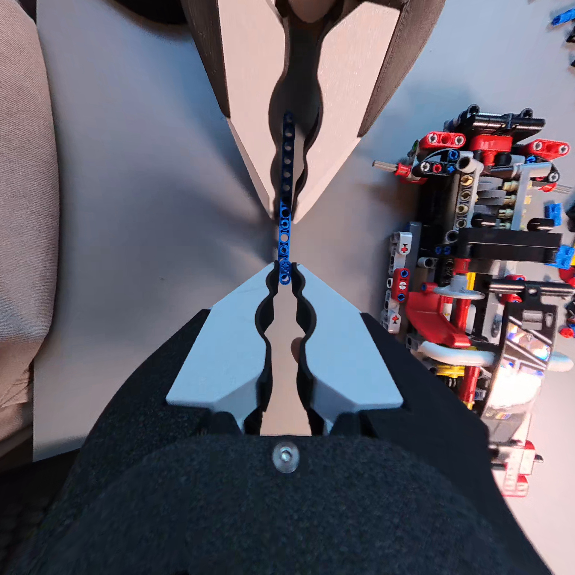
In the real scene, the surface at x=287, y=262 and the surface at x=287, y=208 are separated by 0.04 m, point to point.
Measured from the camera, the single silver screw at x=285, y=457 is 0.05 m away.
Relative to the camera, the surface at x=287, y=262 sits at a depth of 0.14 m.
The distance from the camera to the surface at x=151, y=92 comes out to 0.16 m.
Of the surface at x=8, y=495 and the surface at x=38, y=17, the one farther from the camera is the surface at x=8, y=495.
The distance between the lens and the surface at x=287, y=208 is 0.15 m.
